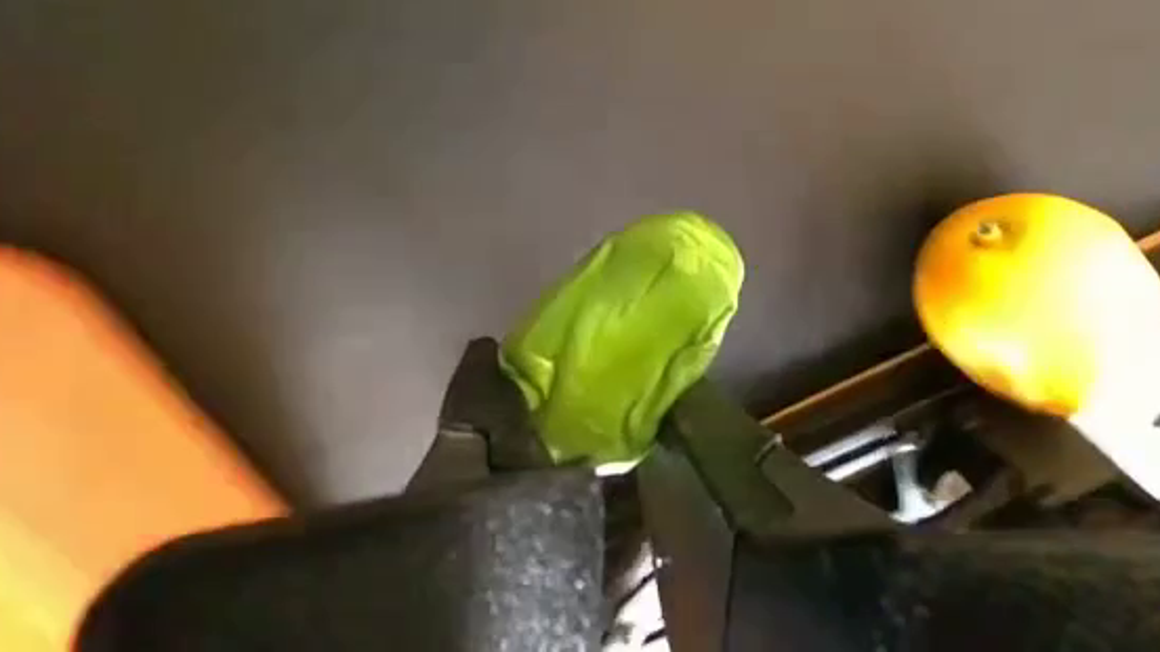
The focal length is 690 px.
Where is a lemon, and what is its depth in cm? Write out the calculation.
Pixel: (1043, 303)
Edges: (956, 213), (1115, 372)
Apparent size = sqrt((1115 - 956)^2 + (372 - 213)^2) = 225 px
Real size: about 6.1 cm
Distance = focal length * real size / apparent size = 690 * 6.1 / 225 = 18.7 cm
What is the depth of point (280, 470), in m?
0.220
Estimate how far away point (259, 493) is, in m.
0.216
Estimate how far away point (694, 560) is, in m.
0.077
